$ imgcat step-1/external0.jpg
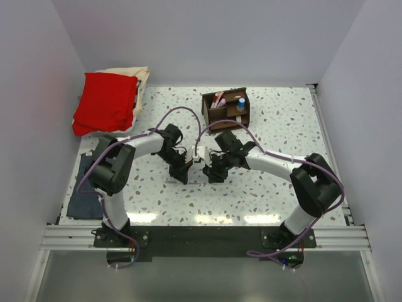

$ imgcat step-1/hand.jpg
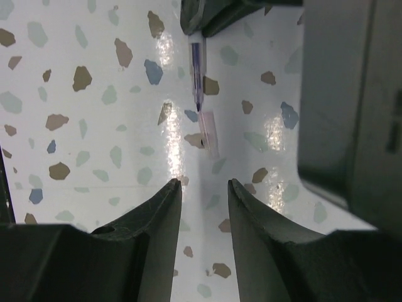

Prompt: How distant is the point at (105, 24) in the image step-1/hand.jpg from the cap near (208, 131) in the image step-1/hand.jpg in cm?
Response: About 10.9 cm.

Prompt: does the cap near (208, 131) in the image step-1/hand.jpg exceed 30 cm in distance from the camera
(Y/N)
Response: N.

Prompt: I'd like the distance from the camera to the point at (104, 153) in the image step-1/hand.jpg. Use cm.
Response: About 19.6 cm.

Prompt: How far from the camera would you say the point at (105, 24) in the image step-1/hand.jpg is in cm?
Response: About 17.9 cm.

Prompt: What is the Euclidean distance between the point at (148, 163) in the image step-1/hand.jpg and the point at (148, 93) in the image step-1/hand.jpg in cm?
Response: About 5.3 cm.

